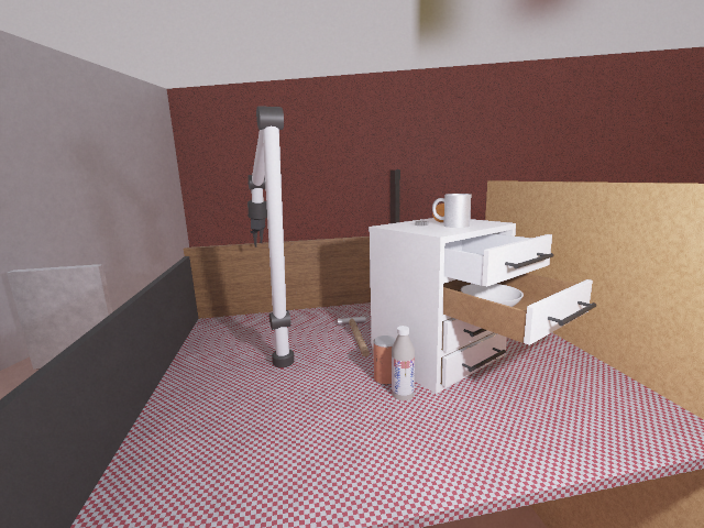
1. Looking at this photo, is the hammer at (355, 331) or the spot at (499, 414) farther from where the picture was taken?
hammer at (355, 331)
2. Please tell me the depth of the spot at (363, 354) as seen from the camera. Answer in millimeters. Number only.
1137
3. Tell which is farther away: the bottle at (403, 365) or the spot at (355, 331).
spot at (355, 331)
4. Which is further off, the spot at (255, 354) or the bowl at (495, 293)?
spot at (255, 354)
5. How far is the spot at (548, 285) from me, looking through this camera? Answer in millimeters. Number only.
946
6. quick q: the spot at (433, 341) under 2000 millimetres from the cam? Write 1 for yes and 0 for no.
1
7. How far does the camera sit from the spot at (395, 290)? Answer in millimeters. Number only.
1001
